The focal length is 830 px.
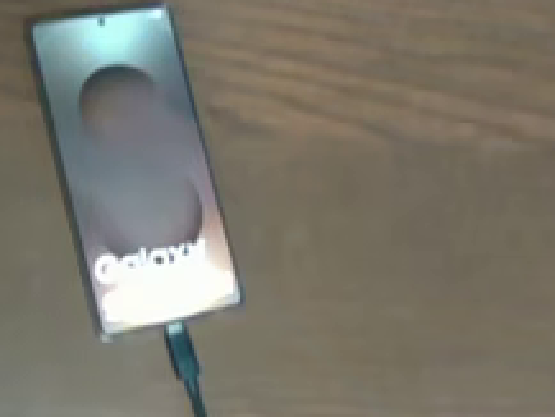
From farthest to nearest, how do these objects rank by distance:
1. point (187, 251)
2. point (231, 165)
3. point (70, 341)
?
point (231, 165) → point (187, 251) → point (70, 341)

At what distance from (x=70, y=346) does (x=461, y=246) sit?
231 mm

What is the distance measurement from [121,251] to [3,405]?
94 mm

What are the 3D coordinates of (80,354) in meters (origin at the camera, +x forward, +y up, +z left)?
(0.392, -0.071, 0.095)

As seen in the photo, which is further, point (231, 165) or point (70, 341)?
point (231, 165)

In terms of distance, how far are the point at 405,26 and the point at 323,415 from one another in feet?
0.756

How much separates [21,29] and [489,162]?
0.912 feet

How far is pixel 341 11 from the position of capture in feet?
1.633

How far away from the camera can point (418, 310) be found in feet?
1.563

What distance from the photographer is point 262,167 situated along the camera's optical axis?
0.455 metres

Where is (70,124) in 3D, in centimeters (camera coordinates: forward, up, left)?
(40.8, 4.2, 10.4)

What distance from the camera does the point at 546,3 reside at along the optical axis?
1.843 ft

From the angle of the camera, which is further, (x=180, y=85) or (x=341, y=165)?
(x=341, y=165)

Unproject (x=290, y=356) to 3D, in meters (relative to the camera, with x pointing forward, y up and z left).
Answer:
(0.438, -0.077, -0.005)

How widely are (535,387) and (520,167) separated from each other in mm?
128

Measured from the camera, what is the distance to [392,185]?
1.597 ft

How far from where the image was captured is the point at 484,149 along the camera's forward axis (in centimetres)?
51.8

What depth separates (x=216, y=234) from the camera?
42.7 cm

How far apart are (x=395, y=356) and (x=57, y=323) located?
18.4 centimetres

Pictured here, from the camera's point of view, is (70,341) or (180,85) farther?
(180,85)

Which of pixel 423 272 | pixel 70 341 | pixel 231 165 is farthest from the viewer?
pixel 423 272

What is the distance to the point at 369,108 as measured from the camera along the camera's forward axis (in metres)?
0.491

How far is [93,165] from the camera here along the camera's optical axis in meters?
0.408
